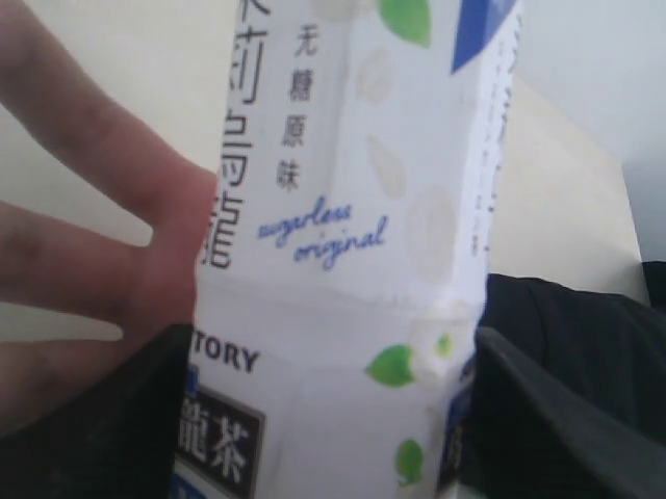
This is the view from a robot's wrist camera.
Guess how far the point at [62, 438] is from the lens. I need it in centimetres.
Roughly 6.7cm
Guess how far the point at [95, 21] is from the lens. I need it in centimetres.
Roughly 21.3cm
Guess how far the point at [529, 252] is from the lens. I need it in centimetres.
Roughly 39.6cm
